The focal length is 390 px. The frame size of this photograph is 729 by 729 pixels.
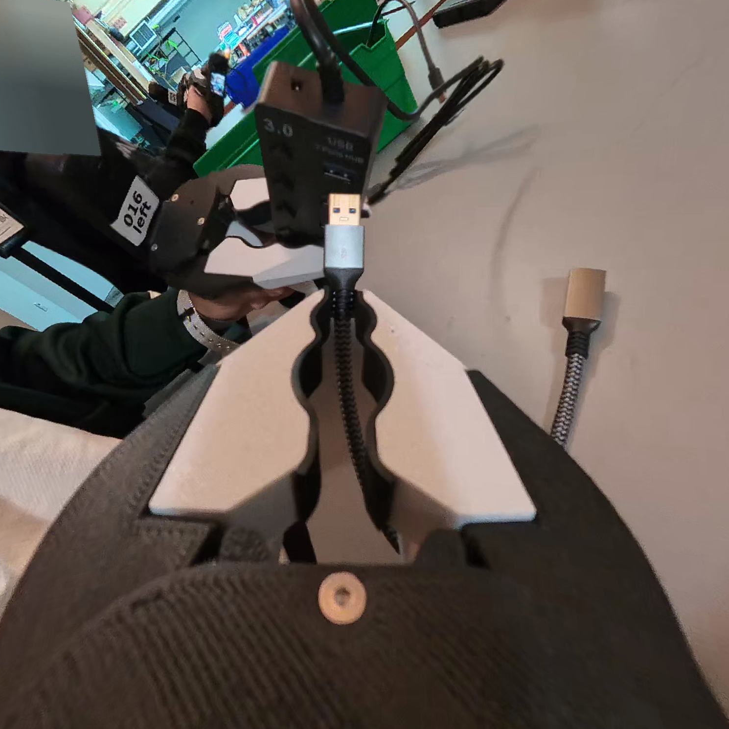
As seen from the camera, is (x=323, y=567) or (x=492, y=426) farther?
(x=492, y=426)

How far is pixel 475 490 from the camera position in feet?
0.232

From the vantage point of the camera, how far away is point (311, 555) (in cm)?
21.9

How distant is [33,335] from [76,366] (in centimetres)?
6.9

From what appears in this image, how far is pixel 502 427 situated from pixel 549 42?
0.462 m

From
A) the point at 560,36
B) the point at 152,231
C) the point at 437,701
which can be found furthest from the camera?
the point at 560,36

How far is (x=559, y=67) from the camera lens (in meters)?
0.333

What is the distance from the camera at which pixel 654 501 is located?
15.0cm

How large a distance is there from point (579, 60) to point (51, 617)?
456 mm

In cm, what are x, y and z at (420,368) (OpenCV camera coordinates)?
(1.3, 0.0, 9.6)

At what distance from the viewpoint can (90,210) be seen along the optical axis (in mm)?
213

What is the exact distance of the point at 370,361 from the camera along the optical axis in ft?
0.345

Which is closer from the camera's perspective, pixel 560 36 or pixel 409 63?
pixel 560 36

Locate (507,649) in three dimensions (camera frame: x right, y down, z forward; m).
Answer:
(0.016, 0.032, 0.050)

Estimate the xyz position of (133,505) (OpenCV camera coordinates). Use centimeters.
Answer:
(-3.8, 2.3, 6.5)

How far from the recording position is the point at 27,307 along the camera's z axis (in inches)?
135.60

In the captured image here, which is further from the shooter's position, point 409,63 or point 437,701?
point 409,63

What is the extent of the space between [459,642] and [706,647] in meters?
0.126

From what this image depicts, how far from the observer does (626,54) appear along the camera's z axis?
291mm

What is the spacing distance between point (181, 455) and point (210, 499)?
0.038 feet

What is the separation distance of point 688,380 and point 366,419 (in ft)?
0.499

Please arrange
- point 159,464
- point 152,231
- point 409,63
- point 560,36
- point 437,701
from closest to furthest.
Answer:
point 437,701, point 159,464, point 152,231, point 560,36, point 409,63

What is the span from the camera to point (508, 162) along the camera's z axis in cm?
30.1
